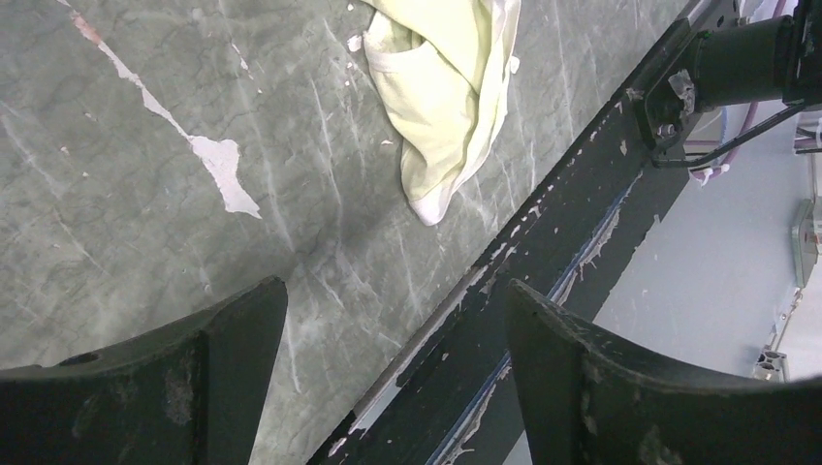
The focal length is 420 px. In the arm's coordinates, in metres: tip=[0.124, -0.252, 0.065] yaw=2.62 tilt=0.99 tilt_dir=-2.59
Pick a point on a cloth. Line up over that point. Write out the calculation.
Cloth: pixel (437, 44)
Going straight down, the gripper lands at: (327, 266)
Offset right in the image ≈ 0.046 m
Offset up in the image ≈ 0.103 m
Image right, in the arm's axes = (cos(yaw), sin(yaw)) = (cos(2.62), sin(2.62)) = (-0.867, 0.498)
Image up, in the arm's axes = (-sin(yaw), cos(yaw)) = (-0.498, -0.867)
Move = offset right · image right + offset up · image up = 0.046 · (-0.867, 0.498) + 0.103 · (-0.498, -0.867) = (-0.091, -0.066) m
Goal = tip + move = (0.124, -0.252) + (-0.091, -0.066) = (0.033, -0.318) m
Distance to move = √((-0.091)² + (-0.066)²) = 0.112 m
Lined up to begin with (within 0.02 m)? 0.112 ≥ 0.02, so no
